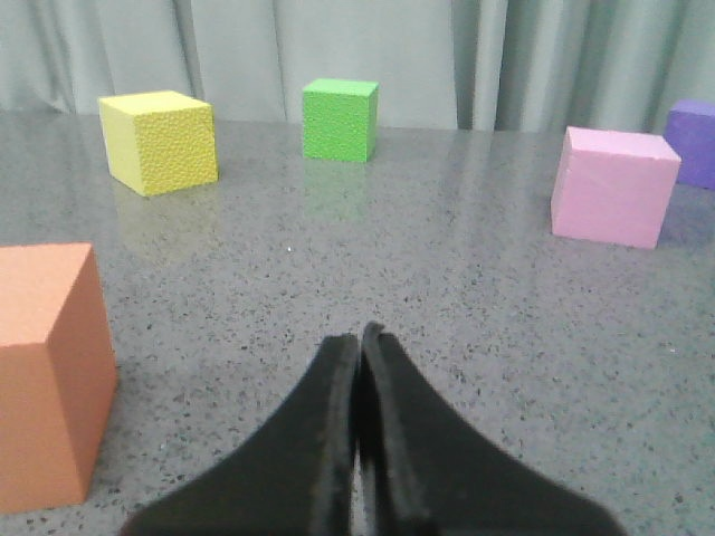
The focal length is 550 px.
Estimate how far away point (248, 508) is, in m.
0.058
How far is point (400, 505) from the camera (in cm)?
6.3
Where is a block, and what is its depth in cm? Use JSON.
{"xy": [58, 373], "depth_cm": 15.6}
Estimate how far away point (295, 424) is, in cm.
8.0
